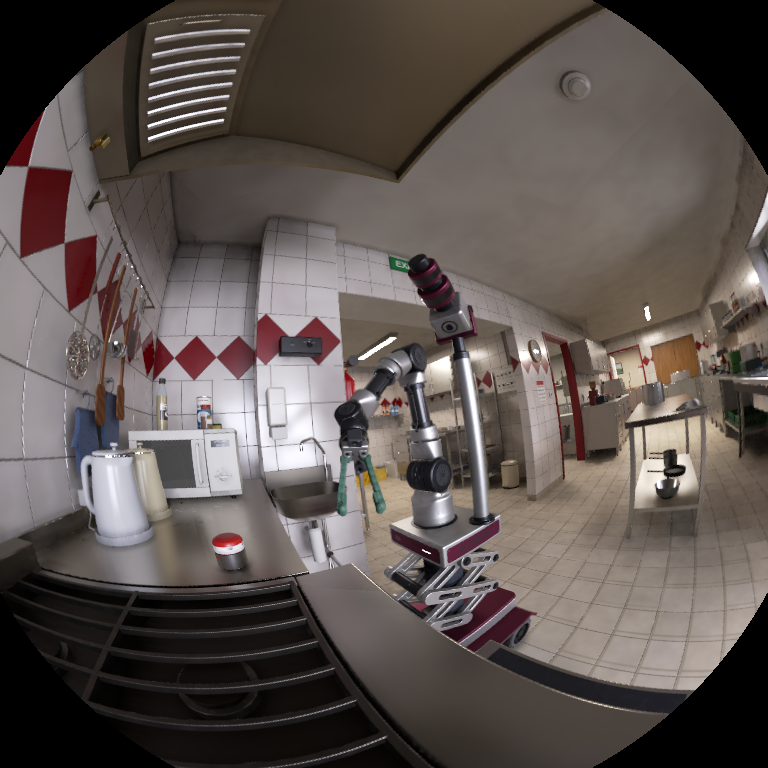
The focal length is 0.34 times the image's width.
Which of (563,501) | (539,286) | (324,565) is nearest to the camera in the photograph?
(324,565)

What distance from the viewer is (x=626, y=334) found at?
4917mm

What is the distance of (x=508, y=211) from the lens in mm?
1492

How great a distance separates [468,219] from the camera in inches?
63.37

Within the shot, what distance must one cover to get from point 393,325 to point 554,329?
2.597 meters

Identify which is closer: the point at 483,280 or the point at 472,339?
the point at 483,280

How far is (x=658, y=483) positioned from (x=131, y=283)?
11.167ft

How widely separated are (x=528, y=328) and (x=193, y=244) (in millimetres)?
3637

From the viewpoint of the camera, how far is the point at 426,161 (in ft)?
3.590

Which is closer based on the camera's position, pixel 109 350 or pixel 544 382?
pixel 109 350

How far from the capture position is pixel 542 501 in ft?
7.814

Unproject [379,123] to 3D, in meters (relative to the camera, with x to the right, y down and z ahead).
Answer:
(-0.016, -0.908, 0.597)

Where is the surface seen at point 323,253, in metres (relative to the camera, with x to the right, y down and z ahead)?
(-0.386, -0.833, 1.511)

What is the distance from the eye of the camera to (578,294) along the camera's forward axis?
285.8 centimetres

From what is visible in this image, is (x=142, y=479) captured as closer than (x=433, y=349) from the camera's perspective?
Yes

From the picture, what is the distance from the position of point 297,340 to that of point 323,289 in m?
0.410

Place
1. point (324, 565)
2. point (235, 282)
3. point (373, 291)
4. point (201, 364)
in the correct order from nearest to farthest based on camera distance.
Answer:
point (324, 565), point (201, 364), point (235, 282), point (373, 291)

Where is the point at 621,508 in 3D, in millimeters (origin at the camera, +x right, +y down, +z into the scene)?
(2161, 1133, 1504)

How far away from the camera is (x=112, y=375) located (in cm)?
64.2

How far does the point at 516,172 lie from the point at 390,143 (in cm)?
99.6

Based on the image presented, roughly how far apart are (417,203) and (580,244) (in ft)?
5.571

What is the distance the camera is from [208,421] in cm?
91.7

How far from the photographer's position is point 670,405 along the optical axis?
3.887ft
